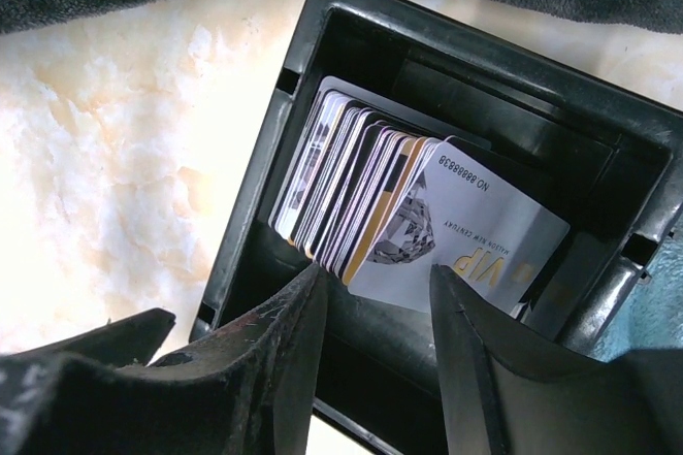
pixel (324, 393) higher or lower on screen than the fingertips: lower
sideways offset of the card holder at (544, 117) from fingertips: 7 cm right
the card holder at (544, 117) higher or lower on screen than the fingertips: higher
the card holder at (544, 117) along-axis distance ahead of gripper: 7 cm
